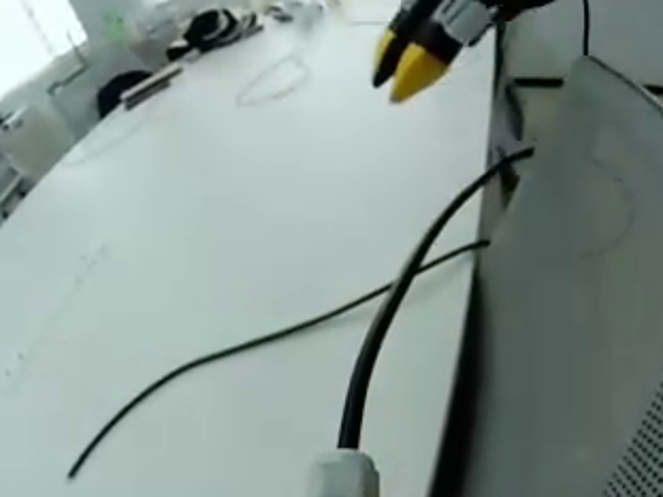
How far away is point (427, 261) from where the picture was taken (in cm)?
44.8

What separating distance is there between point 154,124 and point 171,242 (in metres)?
0.568

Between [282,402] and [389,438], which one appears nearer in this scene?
[389,438]

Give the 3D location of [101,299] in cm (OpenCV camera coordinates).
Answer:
(-32.3, 6.2, 57.2)

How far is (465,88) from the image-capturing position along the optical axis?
713mm

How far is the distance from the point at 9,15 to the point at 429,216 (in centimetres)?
379.3

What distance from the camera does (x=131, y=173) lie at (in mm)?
859

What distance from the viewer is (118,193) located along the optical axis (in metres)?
0.809

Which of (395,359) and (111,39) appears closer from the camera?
(395,359)

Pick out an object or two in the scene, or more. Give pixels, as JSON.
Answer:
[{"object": "black cable", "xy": [267, 338]}]

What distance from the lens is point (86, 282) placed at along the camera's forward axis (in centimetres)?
61.7

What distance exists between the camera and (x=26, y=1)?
2414 millimetres

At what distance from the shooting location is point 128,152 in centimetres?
96.2

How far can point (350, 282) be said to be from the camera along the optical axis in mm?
456

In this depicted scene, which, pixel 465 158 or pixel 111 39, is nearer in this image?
pixel 465 158

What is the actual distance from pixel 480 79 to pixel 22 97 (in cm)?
375.2

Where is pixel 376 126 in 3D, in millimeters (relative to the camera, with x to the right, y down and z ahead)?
(68, -191, 683)

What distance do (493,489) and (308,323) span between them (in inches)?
9.31
